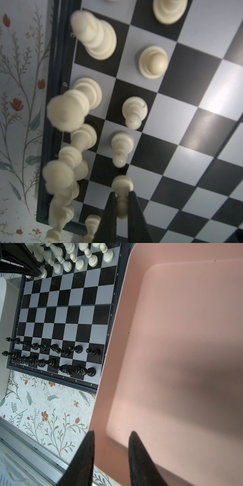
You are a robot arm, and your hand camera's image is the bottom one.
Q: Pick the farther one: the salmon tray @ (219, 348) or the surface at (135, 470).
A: The salmon tray @ (219, 348)
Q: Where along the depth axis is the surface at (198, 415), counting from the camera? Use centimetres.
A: Approximately 16.4 centimetres
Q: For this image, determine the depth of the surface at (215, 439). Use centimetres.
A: Approximately 15.7 centimetres
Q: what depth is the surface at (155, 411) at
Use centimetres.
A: Approximately 18.1 centimetres
